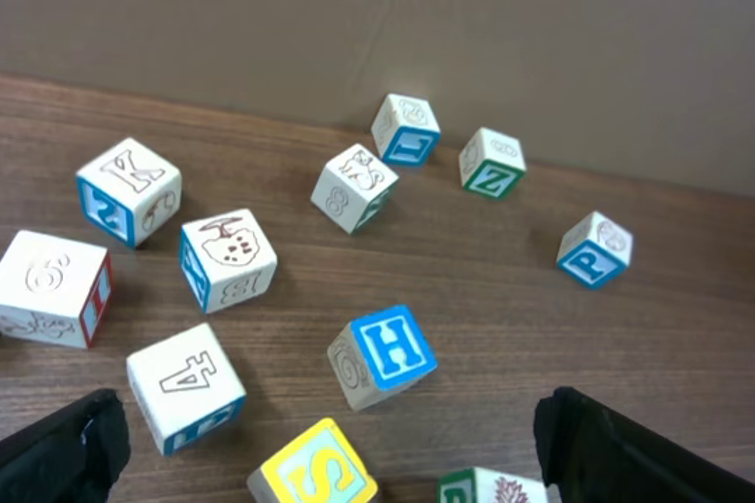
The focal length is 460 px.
Q1. Wedging a spacer between the white cube at (188, 389) and the blue-marked cube at (597, 242), should it be placed just right or left of the blue-marked cube at (597, 242) in the image?
A1. Left

Q2. With a depth crop keeping only points farther than some threshold, which of the white cube at (188, 389) or the blue-marked cube at (597, 242) could be kept while the other is removed?
A2. The blue-marked cube

Q3. Scanning the photo from the right edge inward, does the blue-marked cube at (597, 242) show up earlier than the white cube at (188, 389)?
A3. Yes

Q4. Stretching a string straight from the camera to each, which of the white cube at (188, 389) or the blue-marked cube at (597, 242) needs less string?
A4. The white cube

